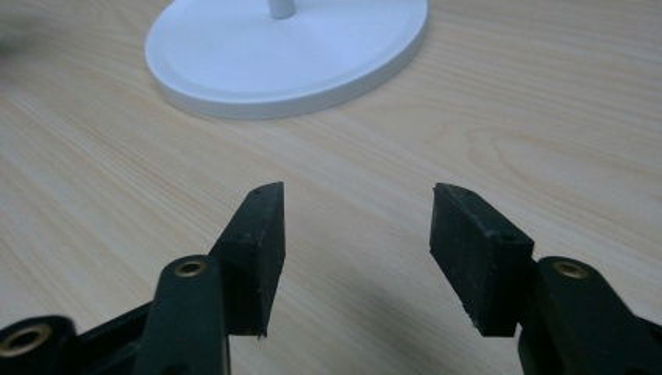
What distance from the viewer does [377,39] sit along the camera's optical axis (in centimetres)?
21.9

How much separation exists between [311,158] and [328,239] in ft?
0.160

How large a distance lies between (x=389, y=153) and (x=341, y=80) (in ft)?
0.179

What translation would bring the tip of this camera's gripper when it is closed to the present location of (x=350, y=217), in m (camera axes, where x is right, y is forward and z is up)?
(0.000, 0.043, -0.008)

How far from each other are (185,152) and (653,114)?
0.249 m

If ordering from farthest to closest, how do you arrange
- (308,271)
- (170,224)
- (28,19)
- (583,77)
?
(28,19)
(583,77)
(170,224)
(308,271)

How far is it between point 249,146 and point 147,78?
11.3 centimetres

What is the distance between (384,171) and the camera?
169 mm

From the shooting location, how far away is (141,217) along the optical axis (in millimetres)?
169

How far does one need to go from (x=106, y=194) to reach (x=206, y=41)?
0.129 m

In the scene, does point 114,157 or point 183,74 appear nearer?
point 114,157

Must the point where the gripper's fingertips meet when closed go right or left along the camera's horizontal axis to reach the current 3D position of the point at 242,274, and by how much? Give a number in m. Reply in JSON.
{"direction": "left", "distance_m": 0.027}

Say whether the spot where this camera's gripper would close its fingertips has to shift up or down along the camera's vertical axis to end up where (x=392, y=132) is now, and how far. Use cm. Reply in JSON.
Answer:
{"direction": "up", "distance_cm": 3.6}

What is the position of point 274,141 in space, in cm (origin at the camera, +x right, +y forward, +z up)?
(-3.1, 19.0, 2.5)

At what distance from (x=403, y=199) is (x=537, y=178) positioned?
0.063 meters

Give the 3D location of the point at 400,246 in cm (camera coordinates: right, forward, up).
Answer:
(3.0, 14.5, -2.5)

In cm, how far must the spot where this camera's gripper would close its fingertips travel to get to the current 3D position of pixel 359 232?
4.1

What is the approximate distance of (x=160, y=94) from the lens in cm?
22.9

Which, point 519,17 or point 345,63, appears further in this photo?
point 519,17

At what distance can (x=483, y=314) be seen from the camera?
0.074 meters

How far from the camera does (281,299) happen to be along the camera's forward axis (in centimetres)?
13.7

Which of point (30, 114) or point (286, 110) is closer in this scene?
point (286, 110)

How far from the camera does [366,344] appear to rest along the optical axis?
0.406 feet

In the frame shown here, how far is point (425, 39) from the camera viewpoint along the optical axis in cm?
23.2

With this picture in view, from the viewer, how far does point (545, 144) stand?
168mm

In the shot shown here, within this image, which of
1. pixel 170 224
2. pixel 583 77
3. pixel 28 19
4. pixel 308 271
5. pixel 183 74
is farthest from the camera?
pixel 28 19

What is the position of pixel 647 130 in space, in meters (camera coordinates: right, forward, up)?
(0.156, 0.166, 0.028)
